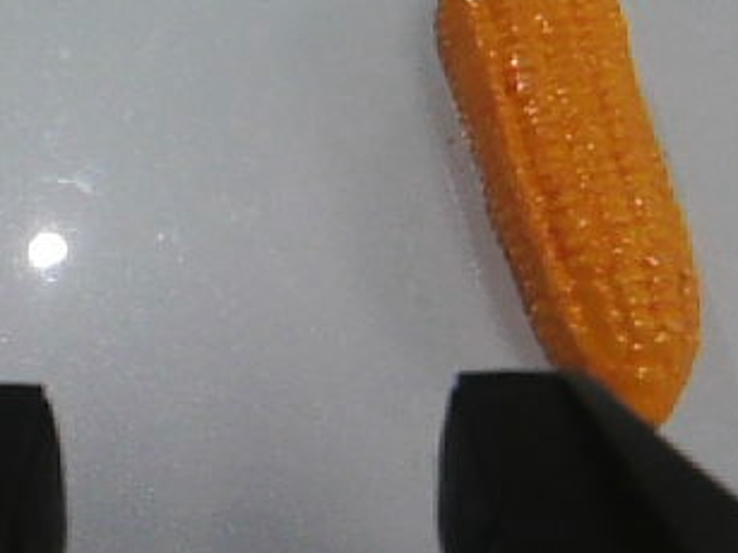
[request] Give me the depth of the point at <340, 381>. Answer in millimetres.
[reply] 296 millimeters
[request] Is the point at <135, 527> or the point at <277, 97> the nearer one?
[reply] the point at <135, 527>
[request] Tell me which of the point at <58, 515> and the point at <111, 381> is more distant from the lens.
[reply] the point at <111, 381>
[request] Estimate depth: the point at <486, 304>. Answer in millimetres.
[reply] 305 millimeters
